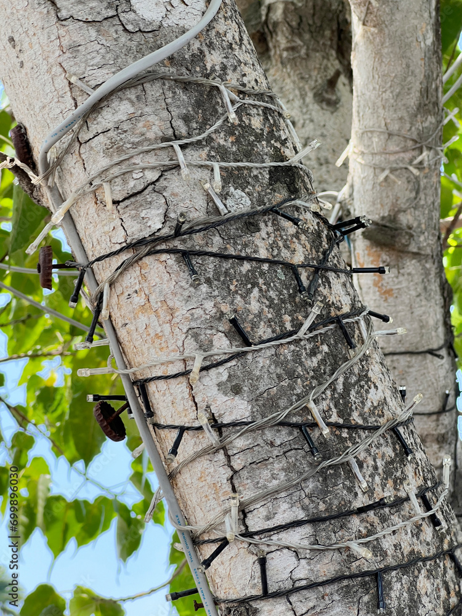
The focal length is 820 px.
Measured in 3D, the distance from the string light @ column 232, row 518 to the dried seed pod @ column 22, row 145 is seventeen inches.
